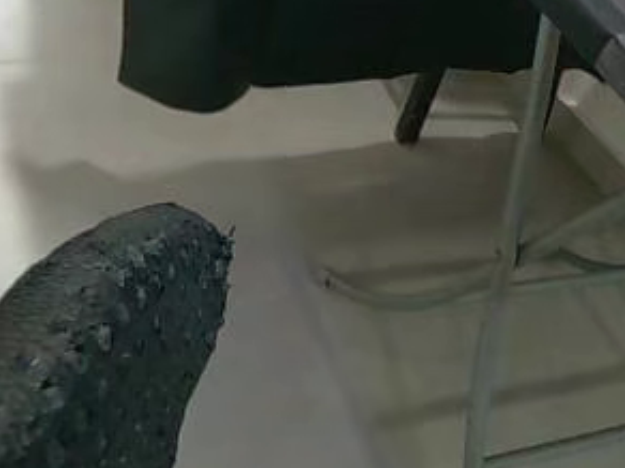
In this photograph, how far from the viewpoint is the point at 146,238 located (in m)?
0.088

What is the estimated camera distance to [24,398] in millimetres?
68

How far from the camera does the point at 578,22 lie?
15.79 inches

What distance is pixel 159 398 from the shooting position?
87 millimetres

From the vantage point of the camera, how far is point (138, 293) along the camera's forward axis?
0.082 m

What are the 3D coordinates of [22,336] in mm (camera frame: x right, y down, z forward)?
(-22, 8, 73)

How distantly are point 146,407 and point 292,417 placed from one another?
3.097ft

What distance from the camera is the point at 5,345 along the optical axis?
0.238ft

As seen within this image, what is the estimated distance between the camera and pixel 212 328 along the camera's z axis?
0.346ft

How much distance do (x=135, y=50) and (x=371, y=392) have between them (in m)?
0.479

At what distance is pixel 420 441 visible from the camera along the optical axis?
101.4 cm

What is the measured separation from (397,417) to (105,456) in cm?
98.6

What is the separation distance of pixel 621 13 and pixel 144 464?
382mm

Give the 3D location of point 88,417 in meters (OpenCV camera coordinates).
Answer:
(-0.017, 0.014, 0.072)

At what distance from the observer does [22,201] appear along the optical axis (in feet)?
3.906

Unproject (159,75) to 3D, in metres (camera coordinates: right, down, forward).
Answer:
(-0.169, -0.178, 0.999)

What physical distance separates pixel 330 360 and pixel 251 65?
1.198ft
